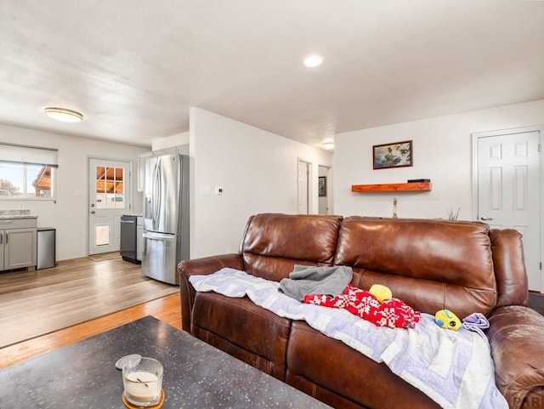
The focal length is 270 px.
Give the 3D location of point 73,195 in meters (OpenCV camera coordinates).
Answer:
(-3.84, -0.16, 5.29)

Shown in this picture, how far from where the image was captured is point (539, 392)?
2.82ft

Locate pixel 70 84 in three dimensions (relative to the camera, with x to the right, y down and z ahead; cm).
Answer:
(-215, -128, 292)

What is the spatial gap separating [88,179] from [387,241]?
230 inches

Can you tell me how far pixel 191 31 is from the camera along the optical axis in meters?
2.01

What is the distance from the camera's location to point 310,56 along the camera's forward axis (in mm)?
2377

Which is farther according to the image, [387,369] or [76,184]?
[76,184]

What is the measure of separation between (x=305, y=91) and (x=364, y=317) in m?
2.56

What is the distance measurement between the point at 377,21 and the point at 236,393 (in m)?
2.34

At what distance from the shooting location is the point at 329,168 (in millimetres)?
7035

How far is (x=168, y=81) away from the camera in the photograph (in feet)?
9.37

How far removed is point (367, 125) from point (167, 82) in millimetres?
3106

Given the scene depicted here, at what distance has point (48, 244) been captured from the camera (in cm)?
459

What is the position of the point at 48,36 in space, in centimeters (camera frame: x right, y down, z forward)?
(-168, -126, 206)

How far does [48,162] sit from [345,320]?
5837mm

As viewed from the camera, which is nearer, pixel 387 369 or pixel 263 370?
pixel 387 369

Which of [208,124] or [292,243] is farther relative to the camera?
[208,124]

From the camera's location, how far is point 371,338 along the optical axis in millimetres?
1223

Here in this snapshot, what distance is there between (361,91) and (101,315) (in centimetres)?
363

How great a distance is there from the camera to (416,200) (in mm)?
4223

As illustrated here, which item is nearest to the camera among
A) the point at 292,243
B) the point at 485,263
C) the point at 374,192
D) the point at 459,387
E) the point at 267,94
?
the point at 459,387

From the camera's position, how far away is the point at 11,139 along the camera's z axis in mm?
4555

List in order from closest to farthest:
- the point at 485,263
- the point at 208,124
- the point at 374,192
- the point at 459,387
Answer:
the point at 459,387 → the point at 485,263 → the point at 208,124 → the point at 374,192
